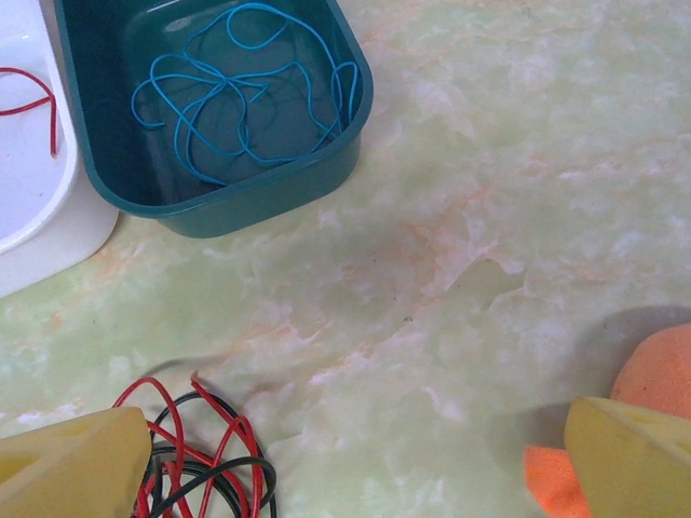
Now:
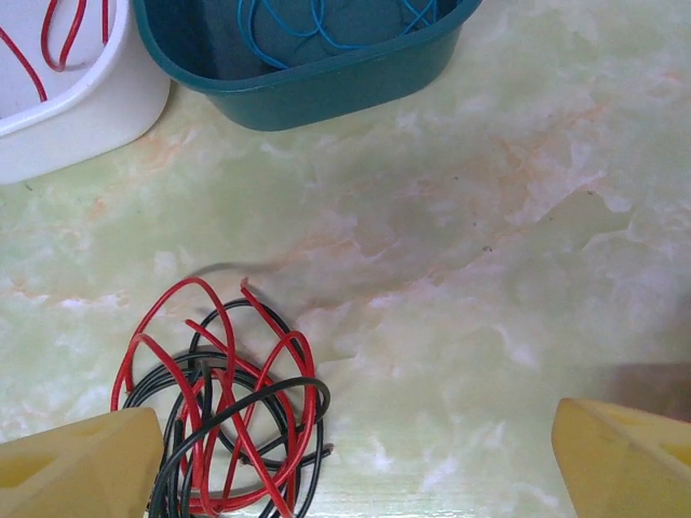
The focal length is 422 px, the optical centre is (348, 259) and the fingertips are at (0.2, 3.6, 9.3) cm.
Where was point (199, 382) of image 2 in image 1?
[151, 479]
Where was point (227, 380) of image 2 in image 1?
[176, 471]
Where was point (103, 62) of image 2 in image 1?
[54, 201]
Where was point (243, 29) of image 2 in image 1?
[180, 157]
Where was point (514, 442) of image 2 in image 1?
[455, 496]
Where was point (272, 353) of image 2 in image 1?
[223, 440]
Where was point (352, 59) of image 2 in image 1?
[275, 175]
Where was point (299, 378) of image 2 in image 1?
[244, 457]
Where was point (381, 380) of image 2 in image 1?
[327, 453]
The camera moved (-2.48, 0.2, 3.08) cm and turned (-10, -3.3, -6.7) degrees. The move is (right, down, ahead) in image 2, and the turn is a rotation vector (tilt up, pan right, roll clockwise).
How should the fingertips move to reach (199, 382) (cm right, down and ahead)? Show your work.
Match in image 1: (151, 479)
Lens distortion: small, but the shift is too small to rely on once the turn is undone
Depth ≈ 19.5 cm
Right of the camera = (x - centre x) × depth / focal length = (199 - 348) × 19.5 / 422 = -6.9 cm
Down from the camera = (y - centre y) × depth / focal length = (382 - 259) × 19.5 / 422 = 5.7 cm
From the fingertips = (right, down, depth) - fingertips = (-6.9, 5.7, 19.5) - (0.2, 3.6, 9.3) = (-7.1, 2.1, 10.2) cm
Between the fingers? no
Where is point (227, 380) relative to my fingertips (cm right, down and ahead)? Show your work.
Match in image 1: (176, 471)
Lens distortion: small, but the shift is too small to rely on once the turn is undone
Depth ≈ 18.8 cm
Right of the camera = (x - centre x) × depth / focal length = (227 - 348) × 18.8 / 422 = -5.4 cm
Down from the camera = (y - centre y) × depth / focal length = (380 - 259) × 18.8 / 422 = 5.4 cm
From the fingertips = (right, down, depth) - fingertips = (-5.4, 5.4, 18.8) - (0.2, 3.6, 9.3) = (-5.6, 1.8, 9.5) cm
Between the fingers? no
